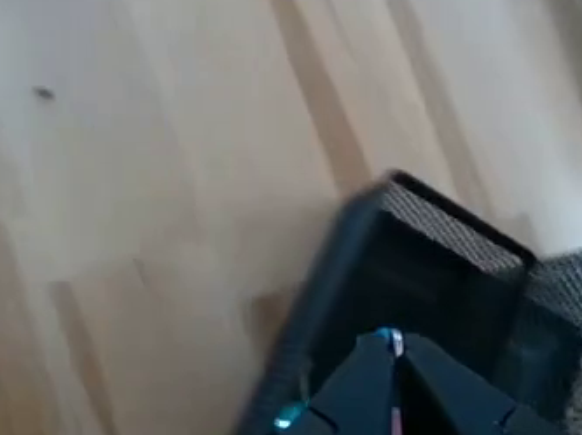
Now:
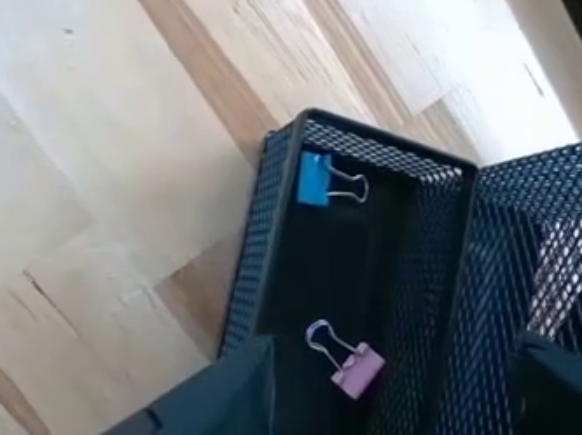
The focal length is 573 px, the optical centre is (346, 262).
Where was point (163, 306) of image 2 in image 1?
[239, 322]
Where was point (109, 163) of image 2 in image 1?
[231, 189]
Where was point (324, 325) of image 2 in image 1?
hidden
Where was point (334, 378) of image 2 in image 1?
out of view
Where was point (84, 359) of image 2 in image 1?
[160, 348]
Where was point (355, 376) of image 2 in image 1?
out of view
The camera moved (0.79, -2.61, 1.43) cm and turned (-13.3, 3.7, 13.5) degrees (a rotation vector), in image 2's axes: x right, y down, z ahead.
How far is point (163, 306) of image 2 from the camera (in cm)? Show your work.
Same point in image 1: (239, 322)
Lens distortion: small
Corrected for the turn = (239, 322) rotated by (13.3, -3.7, -13.5) degrees = (202, 218)
Shift in y = 218 − 306 = -88 px
Pixels from centre = 218 − 262 = -44 px
Depth = (focal length × move down − pixels from centre × move ahead) / shift = (573 × (-2.61) − (-44) × 1.43) / (-88) = (-1495.53 − (-62.92)) / (-88) = -1432.61 / (-88) = 16.3 cm
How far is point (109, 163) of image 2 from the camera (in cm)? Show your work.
Same point in image 1: (231, 189)
Lens distortion: small
Corrected for the turn = (231, 189) rotated by (13.3, -3.7, -13.5) degrees = (154, 82)
Shift in y = 82 − 163 = -81 px
Pixels from centre = 82 − 262 = -180 px
Depth = (focal length × move down − pixels from centre × move ahead) / shift = (573 × (-2.61) − (-180) × 1.43) / (-81) = (-1495.53 − (-257.4)) / (-81) = -1238.13 / (-81) = 15.3 cm
